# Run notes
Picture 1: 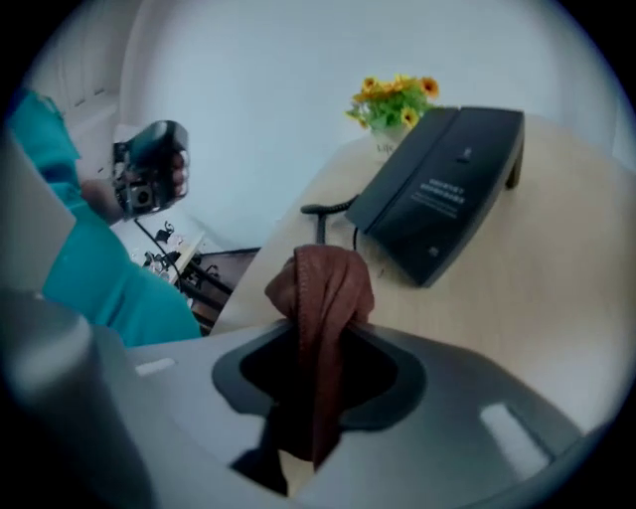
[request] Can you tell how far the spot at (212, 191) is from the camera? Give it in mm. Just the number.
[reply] 1120
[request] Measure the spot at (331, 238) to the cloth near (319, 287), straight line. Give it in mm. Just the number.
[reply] 113
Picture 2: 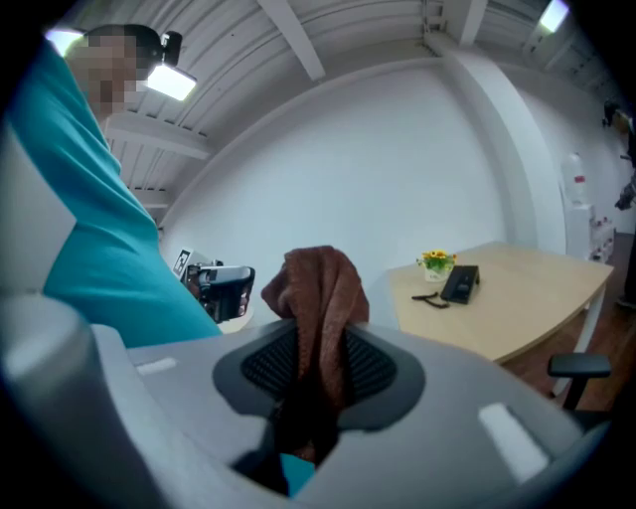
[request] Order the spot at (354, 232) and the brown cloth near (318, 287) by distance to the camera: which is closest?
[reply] brown cloth near (318, 287)
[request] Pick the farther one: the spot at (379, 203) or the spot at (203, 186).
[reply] spot at (203, 186)
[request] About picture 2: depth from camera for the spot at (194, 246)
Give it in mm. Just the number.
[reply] 2085
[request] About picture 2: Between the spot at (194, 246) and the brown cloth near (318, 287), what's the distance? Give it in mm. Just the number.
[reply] 2885
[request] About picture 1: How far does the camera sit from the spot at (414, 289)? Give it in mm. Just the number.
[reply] 105
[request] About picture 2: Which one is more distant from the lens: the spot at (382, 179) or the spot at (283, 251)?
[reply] spot at (283, 251)
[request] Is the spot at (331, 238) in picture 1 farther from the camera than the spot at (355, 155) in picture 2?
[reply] No.
